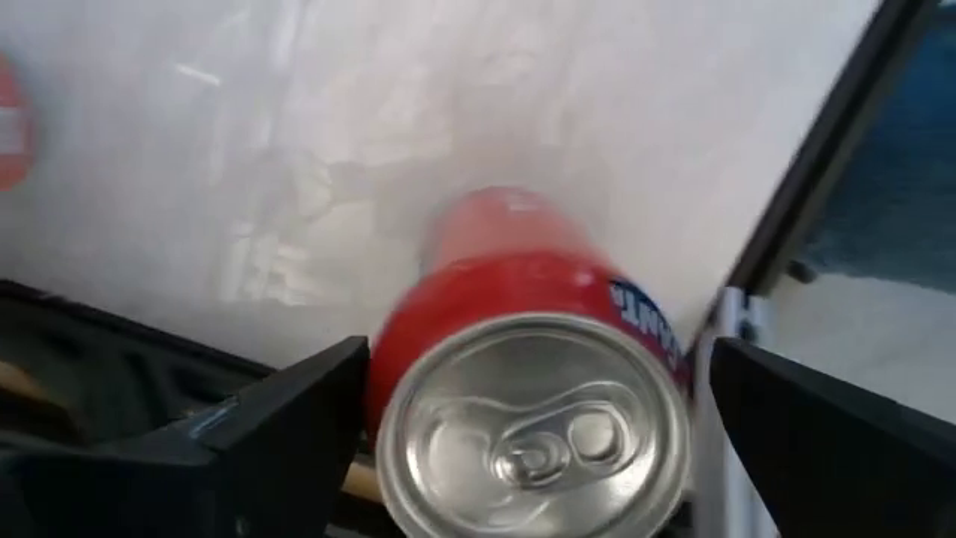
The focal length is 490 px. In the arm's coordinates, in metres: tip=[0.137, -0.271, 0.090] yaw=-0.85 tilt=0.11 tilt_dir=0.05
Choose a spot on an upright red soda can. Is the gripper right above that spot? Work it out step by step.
Upright red soda can: at (532, 372)
Spot straight below the gripper: (527, 358)
Offset right in the image ≈ -0.003 m
Offset up in the image ≈ 0.006 m (measured in the arm's xy plane; from this camera angle, the point appears below the landing spot)
Image right, in the arm's axes = (cos(yaw), sin(yaw)) = (cos(-0.85), sin(-0.85)) = (0.660, -0.751)
Image up, in the arm's axes = (-sin(yaw), cos(yaw)) = (0.751, 0.660)
Move = offset right × image right + offset up × image up = -0.003 × (0.660, -0.751) + 0.006 × (0.751, 0.660) = (0.003, 0.006) m
New position = tip + move = (0.137, -0.271) + (0.003, 0.006) = (0.140, -0.265) m
Distance to move = √(0.003² + 0.006²) = 0.007 m
Lined up (within 0.02 m)? 0.007 < 0.02, so yes
